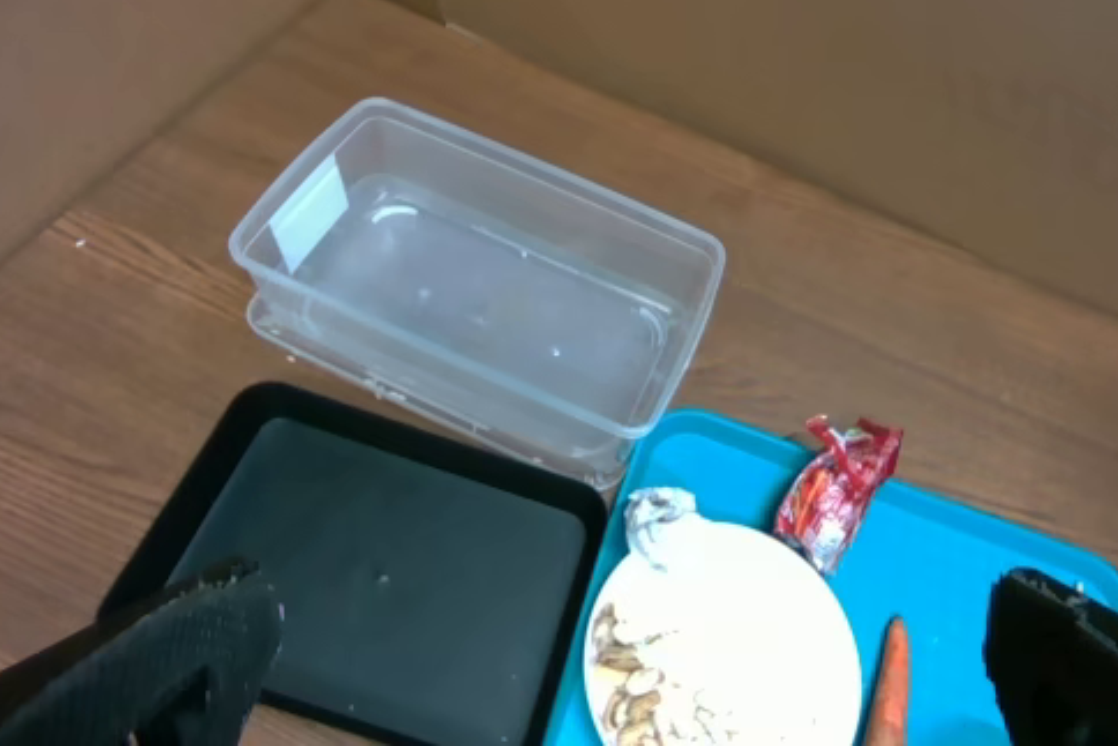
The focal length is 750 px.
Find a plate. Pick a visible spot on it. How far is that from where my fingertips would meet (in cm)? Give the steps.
Where the fingertips would meet: at (625, 599), depth ≈ 9.5 cm
Plate: at (740, 587), depth ≈ 52.7 cm
Ahead = object depth - fingertip depth = 52.7 - 9.5 = 43.2 cm
Right of the fingertips ≈ 7.7 cm
Down from the fingertips ≈ 14.5 cm
Distance = sqrt(ahead^2 + right^2 + down^2) = sqrt(43.2^2 + 7.7^2 + 14.5^2) = 46.2 cm
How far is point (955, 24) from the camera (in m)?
0.61
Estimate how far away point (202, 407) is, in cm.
53.9
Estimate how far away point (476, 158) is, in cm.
60.1
